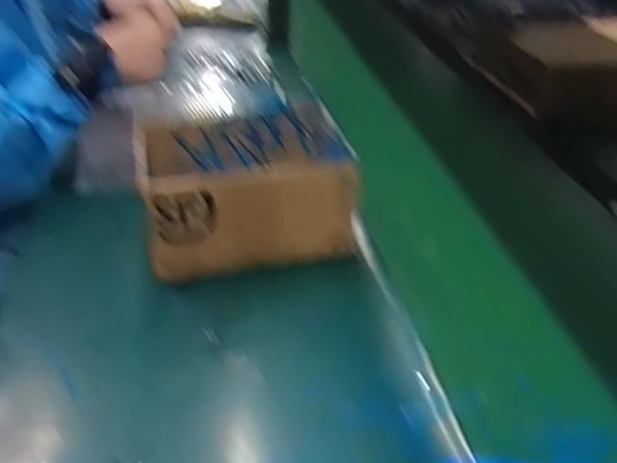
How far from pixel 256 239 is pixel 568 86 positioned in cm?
61.6

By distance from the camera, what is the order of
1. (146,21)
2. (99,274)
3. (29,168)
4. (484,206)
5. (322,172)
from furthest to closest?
(484,206)
(146,21)
(29,168)
(99,274)
(322,172)

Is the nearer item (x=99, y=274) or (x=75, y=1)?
(x=99, y=274)

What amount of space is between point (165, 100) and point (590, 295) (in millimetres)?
693

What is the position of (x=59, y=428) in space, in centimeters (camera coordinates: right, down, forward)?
(-17.7, 14.0, 42.1)

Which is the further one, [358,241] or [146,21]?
[146,21]

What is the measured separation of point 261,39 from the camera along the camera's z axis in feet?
3.88

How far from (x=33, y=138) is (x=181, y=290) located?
261mm

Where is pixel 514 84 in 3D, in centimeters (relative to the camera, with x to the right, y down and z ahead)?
(32.1, -22.9, 92.7)

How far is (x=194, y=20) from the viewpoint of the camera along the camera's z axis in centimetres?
121.2

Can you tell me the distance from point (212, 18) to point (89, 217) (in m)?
0.75

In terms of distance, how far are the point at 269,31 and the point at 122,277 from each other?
2.492 ft

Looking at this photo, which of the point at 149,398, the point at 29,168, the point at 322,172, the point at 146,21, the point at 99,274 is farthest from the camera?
the point at 146,21

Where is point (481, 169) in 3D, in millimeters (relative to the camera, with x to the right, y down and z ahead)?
(270, -96, 925)

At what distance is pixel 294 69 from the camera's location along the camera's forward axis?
1257 mm

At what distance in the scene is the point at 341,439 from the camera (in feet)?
1.44

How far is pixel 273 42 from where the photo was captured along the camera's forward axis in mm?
1194

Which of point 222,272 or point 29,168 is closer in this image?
point 222,272

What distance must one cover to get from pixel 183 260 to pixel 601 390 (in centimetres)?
47.7

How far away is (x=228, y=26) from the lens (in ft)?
3.98

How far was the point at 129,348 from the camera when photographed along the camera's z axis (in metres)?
0.50

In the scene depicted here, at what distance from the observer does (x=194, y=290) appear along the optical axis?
1.811 ft

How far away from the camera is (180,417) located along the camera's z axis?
0.43m
